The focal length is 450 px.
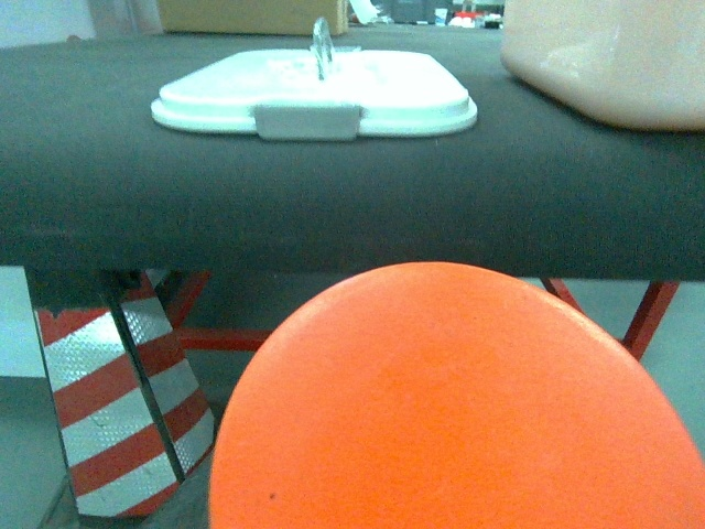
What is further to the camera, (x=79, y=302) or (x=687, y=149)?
(x=79, y=302)

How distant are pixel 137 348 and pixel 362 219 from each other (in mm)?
515

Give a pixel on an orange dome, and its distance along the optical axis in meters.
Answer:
(452, 409), 0.064 meters

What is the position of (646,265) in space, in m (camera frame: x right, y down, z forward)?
(0.172, -0.004, 0.263)

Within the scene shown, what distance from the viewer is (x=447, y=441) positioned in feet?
0.202

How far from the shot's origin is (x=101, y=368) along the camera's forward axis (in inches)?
24.88

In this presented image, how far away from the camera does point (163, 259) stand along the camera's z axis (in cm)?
27.0

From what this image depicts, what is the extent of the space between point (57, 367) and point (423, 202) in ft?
2.033

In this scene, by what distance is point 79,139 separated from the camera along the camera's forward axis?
0.938 ft

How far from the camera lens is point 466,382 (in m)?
0.066

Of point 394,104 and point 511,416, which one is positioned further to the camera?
point 394,104

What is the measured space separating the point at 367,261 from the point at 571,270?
0.124 m

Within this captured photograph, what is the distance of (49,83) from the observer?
0.425 meters

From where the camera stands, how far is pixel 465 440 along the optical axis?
62 millimetres

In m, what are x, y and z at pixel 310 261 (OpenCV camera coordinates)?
(-0.030, -0.007, 0.267)

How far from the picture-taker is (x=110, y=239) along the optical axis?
0.262 metres

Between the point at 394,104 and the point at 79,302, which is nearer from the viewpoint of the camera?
the point at 394,104

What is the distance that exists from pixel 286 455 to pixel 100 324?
645 mm
